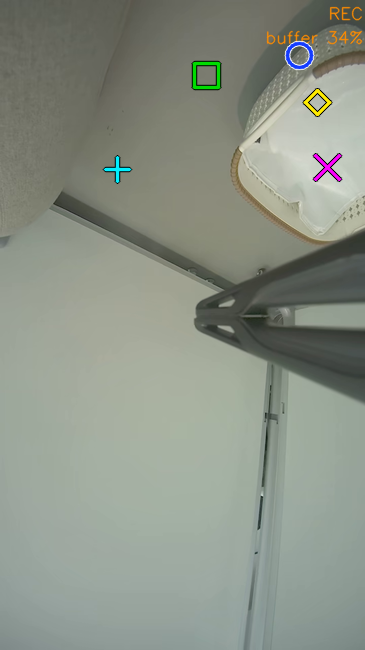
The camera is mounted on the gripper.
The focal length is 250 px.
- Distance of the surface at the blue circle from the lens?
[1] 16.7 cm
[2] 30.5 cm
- 2
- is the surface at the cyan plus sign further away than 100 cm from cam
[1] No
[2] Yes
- 1
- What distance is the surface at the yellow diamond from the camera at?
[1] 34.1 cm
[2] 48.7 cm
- 1
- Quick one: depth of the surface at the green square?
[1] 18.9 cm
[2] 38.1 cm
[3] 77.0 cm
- 2
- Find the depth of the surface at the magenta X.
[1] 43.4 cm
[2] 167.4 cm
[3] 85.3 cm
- 1
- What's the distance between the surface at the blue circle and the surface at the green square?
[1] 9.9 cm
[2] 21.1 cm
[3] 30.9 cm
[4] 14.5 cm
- 4
